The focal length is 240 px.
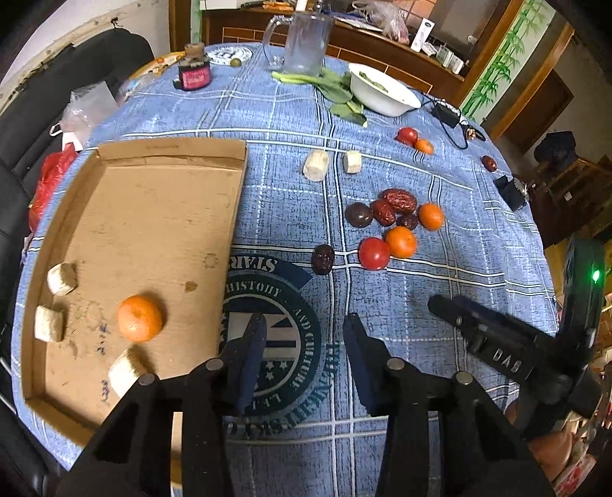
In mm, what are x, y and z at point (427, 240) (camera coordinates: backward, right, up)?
(-255, 147, 20)

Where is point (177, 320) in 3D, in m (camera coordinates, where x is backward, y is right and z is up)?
(-0.164, -0.102, -0.051)

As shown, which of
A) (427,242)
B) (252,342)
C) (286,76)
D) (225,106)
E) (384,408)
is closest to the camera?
(384,408)

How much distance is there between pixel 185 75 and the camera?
267 mm

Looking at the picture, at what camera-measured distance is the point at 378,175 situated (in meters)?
0.28

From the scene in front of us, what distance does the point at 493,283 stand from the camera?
249mm

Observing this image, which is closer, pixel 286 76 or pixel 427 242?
pixel 427 242

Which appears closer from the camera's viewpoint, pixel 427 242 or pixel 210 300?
pixel 210 300

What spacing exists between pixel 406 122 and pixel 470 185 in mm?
175

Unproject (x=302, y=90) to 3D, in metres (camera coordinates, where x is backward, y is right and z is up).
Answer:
(-0.338, -0.004, 0.293)

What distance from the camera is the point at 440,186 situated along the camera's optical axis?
283mm

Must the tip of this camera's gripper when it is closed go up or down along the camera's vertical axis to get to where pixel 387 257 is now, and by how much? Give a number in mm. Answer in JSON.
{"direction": "up", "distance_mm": 35}

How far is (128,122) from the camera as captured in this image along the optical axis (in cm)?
22.0

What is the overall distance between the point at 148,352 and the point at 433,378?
191 millimetres

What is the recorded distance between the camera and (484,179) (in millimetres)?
331

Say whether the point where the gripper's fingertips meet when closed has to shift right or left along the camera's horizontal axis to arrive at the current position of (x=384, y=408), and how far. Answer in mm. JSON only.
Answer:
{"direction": "right", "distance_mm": 26}

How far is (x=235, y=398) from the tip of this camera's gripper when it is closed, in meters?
0.07

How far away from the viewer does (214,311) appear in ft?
0.57

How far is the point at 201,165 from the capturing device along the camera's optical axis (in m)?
0.23

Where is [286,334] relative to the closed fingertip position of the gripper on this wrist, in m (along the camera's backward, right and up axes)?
(-0.051, -0.015, -0.027)

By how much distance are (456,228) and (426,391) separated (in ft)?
0.93

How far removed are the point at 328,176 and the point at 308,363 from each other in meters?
0.20

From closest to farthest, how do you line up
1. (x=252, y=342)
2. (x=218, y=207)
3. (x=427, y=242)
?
(x=252, y=342)
(x=218, y=207)
(x=427, y=242)

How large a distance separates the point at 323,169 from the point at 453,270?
0.638ft

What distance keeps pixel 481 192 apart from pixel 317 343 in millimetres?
400

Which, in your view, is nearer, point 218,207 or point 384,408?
point 384,408

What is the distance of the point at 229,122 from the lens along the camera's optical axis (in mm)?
253
